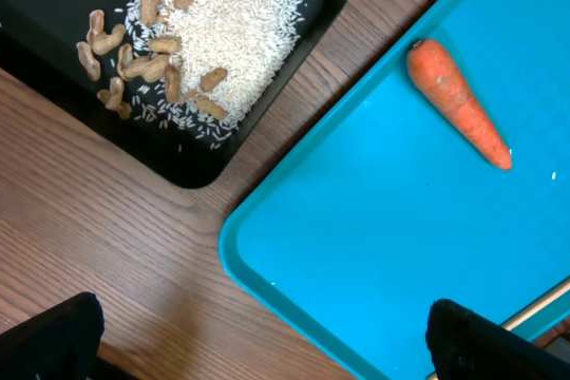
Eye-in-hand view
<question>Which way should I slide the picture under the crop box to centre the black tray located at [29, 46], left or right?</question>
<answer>right</answer>
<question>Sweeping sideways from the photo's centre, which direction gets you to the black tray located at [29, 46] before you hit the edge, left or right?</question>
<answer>left</answer>
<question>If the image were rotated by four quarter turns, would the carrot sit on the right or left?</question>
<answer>right</answer>
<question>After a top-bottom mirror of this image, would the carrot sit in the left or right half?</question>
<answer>right</answer>
